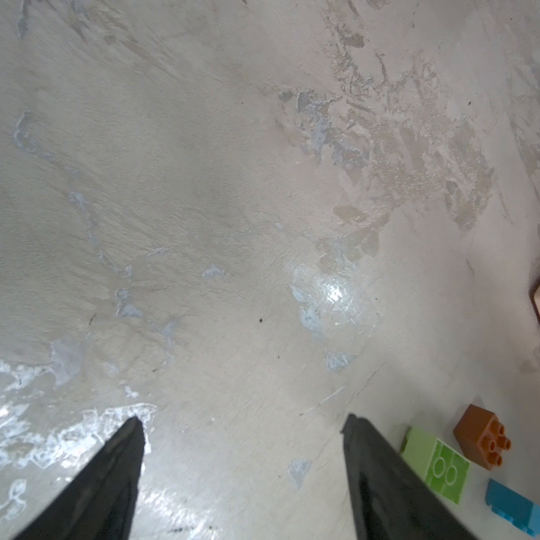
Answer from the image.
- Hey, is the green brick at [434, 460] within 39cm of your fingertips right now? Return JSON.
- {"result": true}
